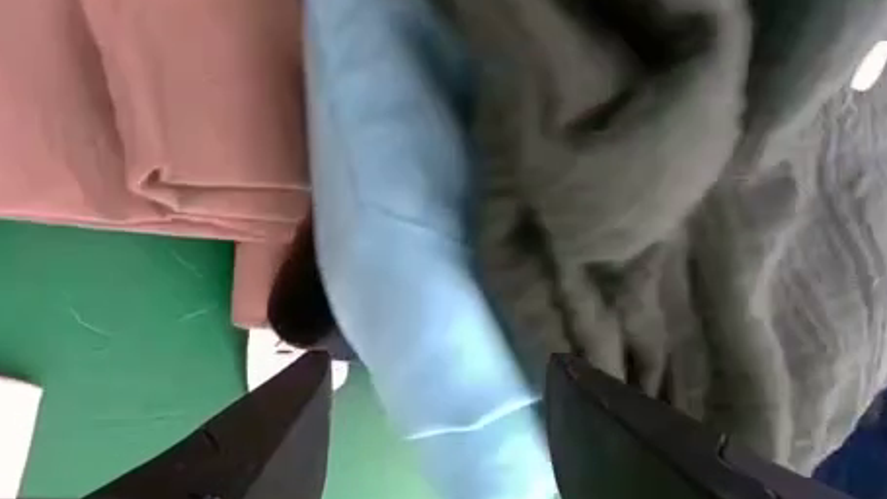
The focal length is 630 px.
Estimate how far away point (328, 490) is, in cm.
20.9
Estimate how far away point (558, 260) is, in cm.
12.2
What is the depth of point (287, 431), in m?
0.076
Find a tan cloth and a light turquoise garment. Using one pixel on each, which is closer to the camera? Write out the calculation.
Tan cloth: at (114, 39), depth: about 14.6 cm
Light turquoise garment: at (386, 65), depth: about 12.5 cm
Compare the depths: 12.5 < 14.6
Closer: light turquoise garment
